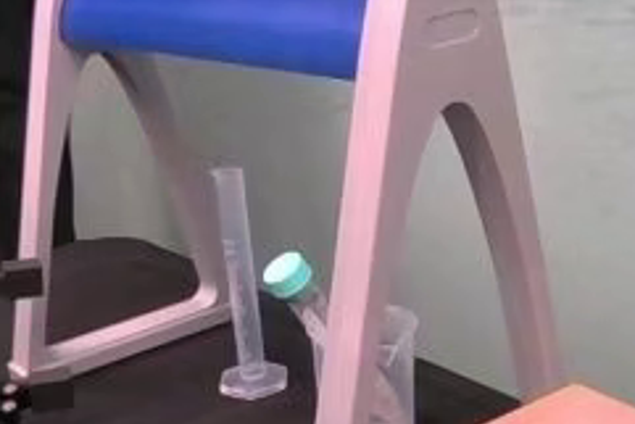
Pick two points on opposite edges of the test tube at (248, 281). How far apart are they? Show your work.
True size ≈ 11.8 cm
Edge pixels: (246, 197), (253, 397)
Apparent size = √((253 - 246)² + (397 - 197)²) = 200 px
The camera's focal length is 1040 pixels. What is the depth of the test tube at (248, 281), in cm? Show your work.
Distance from the camera = focal length × true size / apparent size = 1040 × 11.8 / 200 = 61.4 cm
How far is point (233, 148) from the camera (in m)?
1.206
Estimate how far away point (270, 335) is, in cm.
68.9
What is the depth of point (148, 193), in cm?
146.6
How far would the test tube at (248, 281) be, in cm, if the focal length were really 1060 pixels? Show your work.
Distance from the camera = focal length × true size / apparent size = 1060 × 11.8 / 200 = 62.5 cm
